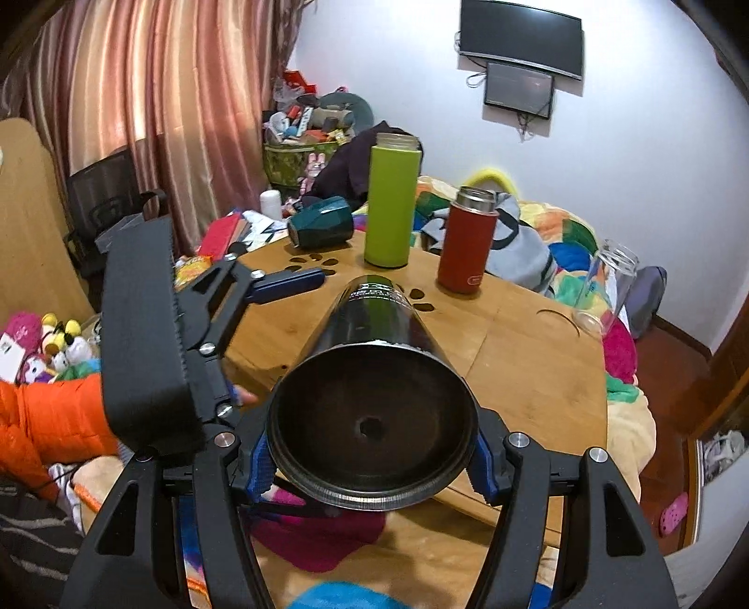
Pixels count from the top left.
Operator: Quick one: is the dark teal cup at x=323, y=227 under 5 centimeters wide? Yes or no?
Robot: no
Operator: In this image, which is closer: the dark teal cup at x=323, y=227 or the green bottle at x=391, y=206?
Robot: green bottle
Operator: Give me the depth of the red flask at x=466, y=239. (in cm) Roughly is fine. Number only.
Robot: 31
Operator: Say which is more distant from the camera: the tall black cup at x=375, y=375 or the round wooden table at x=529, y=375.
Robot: round wooden table
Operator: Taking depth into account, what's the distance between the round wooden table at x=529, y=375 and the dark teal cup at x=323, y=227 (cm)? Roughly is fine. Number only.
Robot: 33
